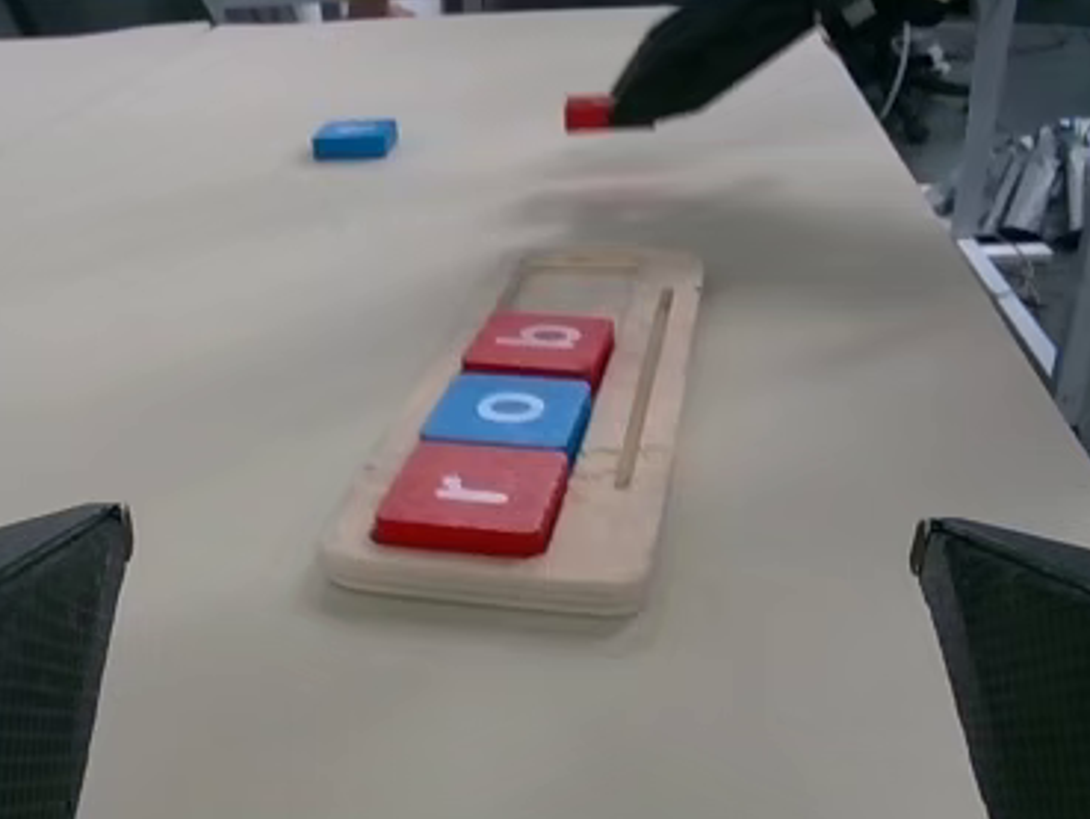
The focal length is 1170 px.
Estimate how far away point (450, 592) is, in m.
0.20
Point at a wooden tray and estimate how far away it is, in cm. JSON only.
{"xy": [598, 566], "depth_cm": 19.1}
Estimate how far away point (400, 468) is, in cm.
22.2
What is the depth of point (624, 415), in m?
0.24
